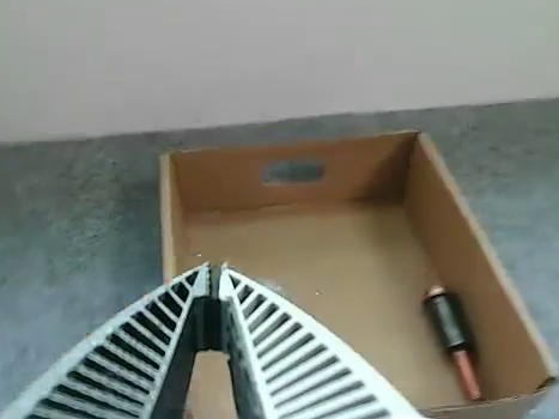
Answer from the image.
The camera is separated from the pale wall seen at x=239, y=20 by 16 in.
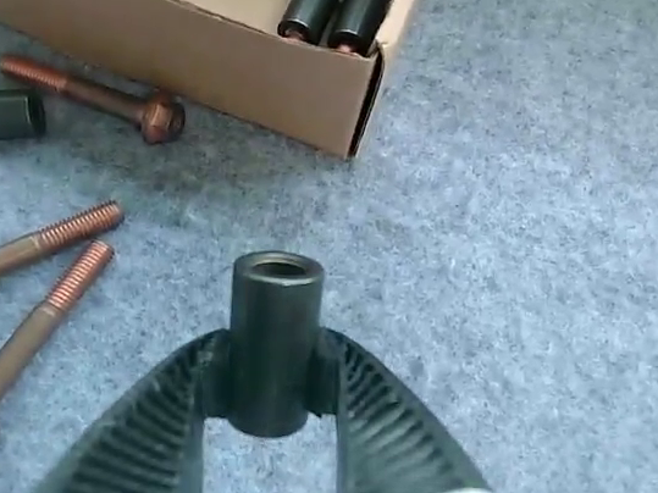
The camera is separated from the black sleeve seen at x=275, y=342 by 4 in.
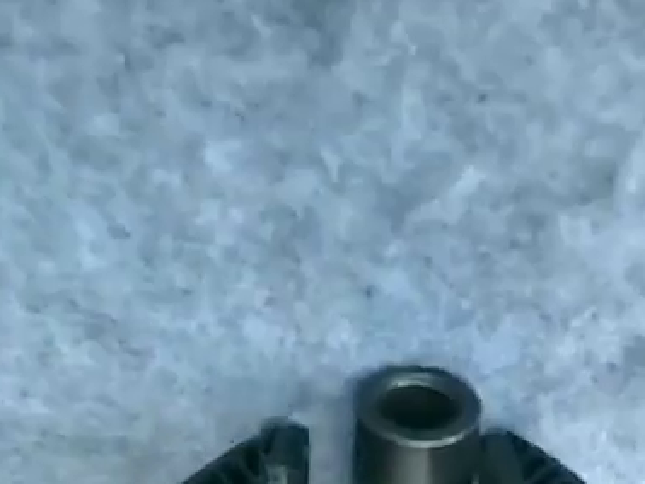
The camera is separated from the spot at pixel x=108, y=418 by 5 in.
